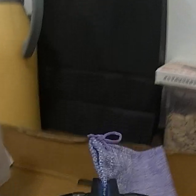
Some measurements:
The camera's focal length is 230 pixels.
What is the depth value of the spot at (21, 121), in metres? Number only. 0.367
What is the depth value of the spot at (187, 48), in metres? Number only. 0.449
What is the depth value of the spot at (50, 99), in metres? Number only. 0.468
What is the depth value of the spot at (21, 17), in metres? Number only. 0.344
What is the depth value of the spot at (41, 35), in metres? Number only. 0.451
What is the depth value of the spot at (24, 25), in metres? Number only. 0.346
